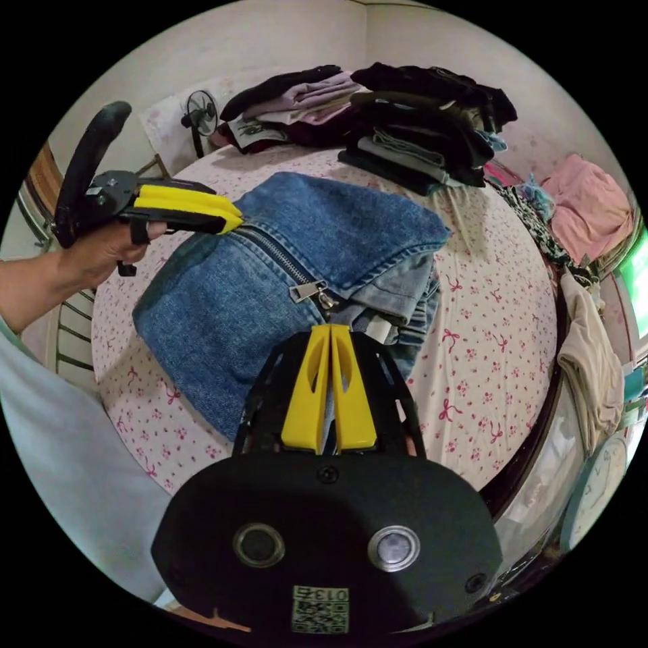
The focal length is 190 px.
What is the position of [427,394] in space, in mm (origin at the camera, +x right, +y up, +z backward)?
(133, -84, -220)

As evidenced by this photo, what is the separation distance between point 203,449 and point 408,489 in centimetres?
27.3

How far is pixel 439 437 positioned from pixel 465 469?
7.5 centimetres

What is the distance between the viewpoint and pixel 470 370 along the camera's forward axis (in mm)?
228

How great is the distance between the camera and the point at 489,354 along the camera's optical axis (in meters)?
0.235

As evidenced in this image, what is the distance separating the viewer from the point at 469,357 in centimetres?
23.5

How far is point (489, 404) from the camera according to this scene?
207mm

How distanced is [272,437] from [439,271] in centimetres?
35.0

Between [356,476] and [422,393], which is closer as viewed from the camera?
[356,476]

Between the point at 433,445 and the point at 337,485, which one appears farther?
the point at 433,445

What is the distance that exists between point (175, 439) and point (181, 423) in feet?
0.100

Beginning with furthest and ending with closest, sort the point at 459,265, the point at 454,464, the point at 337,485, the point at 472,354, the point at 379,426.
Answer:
the point at 459,265
the point at 472,354
the point at 454,464
the point at 379,426
the point at 337,485

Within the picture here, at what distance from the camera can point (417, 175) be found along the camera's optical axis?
354 millimetres

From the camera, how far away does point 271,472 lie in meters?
0.045

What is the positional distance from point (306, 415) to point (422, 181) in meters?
0.561

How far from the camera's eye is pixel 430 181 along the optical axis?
0.350 meters

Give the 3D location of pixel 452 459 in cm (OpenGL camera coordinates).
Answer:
(17.0, -17.3, -18.5)

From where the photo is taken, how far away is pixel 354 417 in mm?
67

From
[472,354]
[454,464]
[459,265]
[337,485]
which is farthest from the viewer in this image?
[459,265]

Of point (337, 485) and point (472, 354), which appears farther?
point (472, 354)

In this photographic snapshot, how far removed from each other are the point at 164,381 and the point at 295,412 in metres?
0.294

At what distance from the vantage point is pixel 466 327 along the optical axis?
0.827 feet

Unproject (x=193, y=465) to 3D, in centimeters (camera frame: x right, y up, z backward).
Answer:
(-18.7, -19.0, -18.6)
